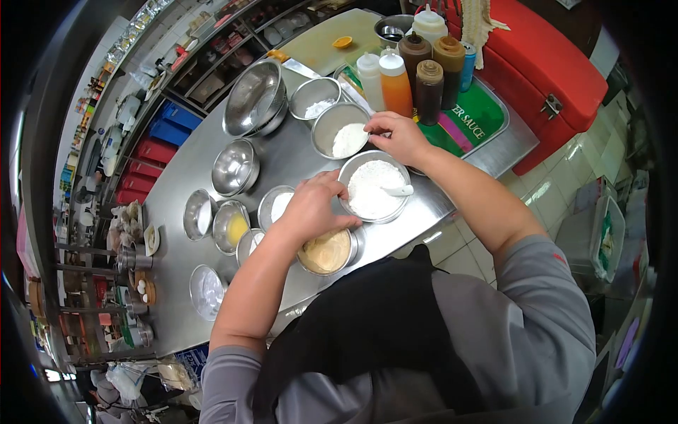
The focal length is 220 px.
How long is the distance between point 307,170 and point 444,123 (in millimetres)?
382

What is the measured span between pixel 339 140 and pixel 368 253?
0.286 metres

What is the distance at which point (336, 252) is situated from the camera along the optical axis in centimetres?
45.3

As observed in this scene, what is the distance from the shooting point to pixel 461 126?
0.430 meters

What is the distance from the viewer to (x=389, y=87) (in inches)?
15.11

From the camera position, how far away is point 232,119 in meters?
0.598

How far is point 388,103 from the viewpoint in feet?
1.433

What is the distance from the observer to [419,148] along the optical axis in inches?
13.30

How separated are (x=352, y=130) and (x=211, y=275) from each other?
0.605 m

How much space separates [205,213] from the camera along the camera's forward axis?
2.146 feet

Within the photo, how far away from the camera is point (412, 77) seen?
0.340 metres

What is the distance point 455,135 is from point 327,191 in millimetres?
354

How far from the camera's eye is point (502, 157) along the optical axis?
388 millimetres

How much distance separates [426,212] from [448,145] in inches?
7.27

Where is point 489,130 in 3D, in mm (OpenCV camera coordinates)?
(392, -215, 401)

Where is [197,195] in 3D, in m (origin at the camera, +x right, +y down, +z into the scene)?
(-0.447, -0.072, 0.627)

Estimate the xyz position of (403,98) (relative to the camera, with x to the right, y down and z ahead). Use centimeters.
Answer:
(16.2, -26.6, 41.5)
